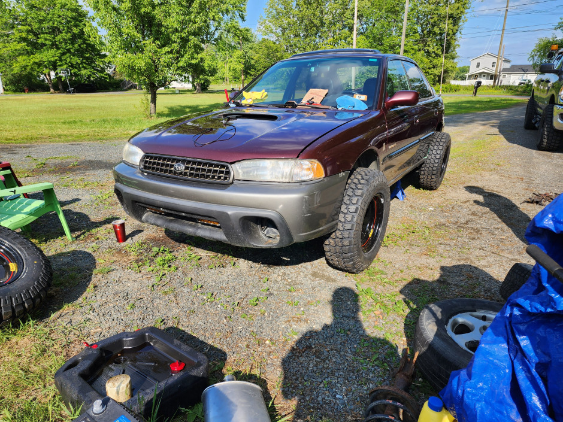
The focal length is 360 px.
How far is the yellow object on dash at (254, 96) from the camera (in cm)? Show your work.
Edges: (242, 98), (267, 96)
Actual span ≈ 26.6 cm
Apparent span = sqrt((267 - 242)^2 + (98 - 96)^2) = 25 px
Distance = focal length * actual span / apparent span = 360 * 26.6 / 25 = 383.0 cm
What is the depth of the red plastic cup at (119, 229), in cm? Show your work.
Edges: (117, 219), (124, 242)
Actual span ≈ 22.5 cm
Apparent span = sqrt((124 - 117)^2 + (242 - 219)^2) = 24 px
Distance = focal length * actual span / apparent span = 360 * 22.5 / 24 = 337.5 cm
